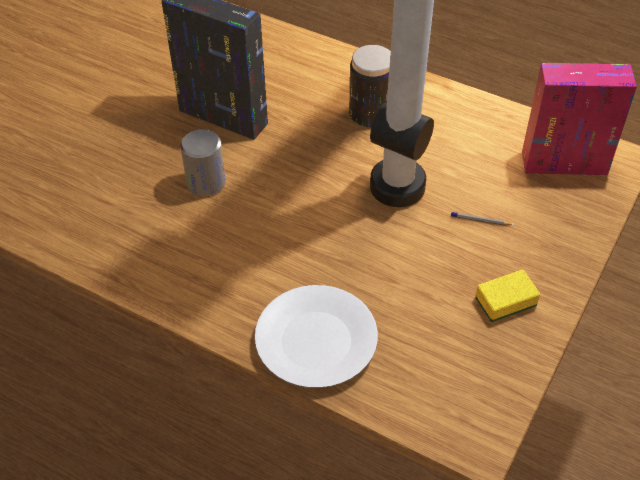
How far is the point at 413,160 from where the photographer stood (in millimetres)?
1695

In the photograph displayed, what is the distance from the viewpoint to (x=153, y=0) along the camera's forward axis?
216.7 cm

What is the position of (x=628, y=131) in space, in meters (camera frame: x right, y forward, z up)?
(1.028, 3.132, 0.361)

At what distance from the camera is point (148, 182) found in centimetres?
179.7

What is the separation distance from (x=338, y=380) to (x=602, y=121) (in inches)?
26.75

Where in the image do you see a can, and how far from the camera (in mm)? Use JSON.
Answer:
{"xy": [203, 162], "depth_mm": 1699}

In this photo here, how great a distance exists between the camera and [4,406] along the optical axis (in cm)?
248.3

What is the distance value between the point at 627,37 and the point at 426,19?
224.6cm

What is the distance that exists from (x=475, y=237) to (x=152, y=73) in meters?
0.787

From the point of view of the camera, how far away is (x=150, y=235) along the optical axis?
171.2 centimetres

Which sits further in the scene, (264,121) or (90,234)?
(264,121)

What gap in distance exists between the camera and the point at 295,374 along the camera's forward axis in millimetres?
1505

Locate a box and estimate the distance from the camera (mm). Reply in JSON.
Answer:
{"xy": [577, 118], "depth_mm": 1690}

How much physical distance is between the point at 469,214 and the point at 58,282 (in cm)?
75.4

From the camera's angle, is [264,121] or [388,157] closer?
[388,157]

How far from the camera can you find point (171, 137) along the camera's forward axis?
1.876 metres

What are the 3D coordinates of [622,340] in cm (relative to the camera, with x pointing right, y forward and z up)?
(83.6, 260.0, -27.8)

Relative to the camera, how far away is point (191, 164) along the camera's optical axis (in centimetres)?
170.6

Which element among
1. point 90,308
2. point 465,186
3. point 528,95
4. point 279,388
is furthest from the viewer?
point 528,95
